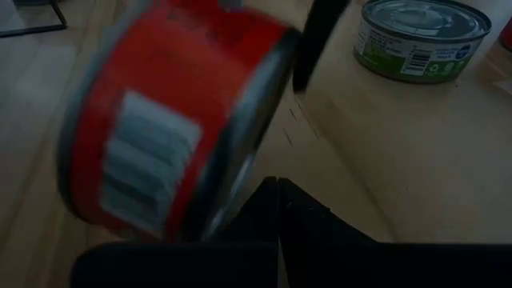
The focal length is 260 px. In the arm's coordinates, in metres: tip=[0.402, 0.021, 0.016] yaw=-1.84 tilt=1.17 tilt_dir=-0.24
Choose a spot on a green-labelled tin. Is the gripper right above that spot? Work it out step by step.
Green-labelled tin: at (420, 37)
Where the gripper would land: (281, 191)
Gap right in the picture: about 0.093 m
Gap up in the picture: about 0.098 m
Picture right, in the arm's axes = (cos(yaw), sin(yaw)) = (cos(-1.84), sin(-1.84)) = (-0.266, -0.964)
Picture up, in the arm's axes = (-sin(yaw), cos(yaw)) = (0.964, -0.266)
Move = gap right * picture right + gap up * picture up = 0.093 * (-0.266, -0.964) + 0.098 * (0.964, -0.266) = (0.070, -0.116) m
Target = tip + move = (0.402, 0.021) + (0.070, -0.116) = (0.472, -0.095) m
Distance to move = sqrt(0.070^2 + (-0.116)^2) = 0.135 m
Lined up (within 0.02 m)? 0.135 >= 0.02, so no
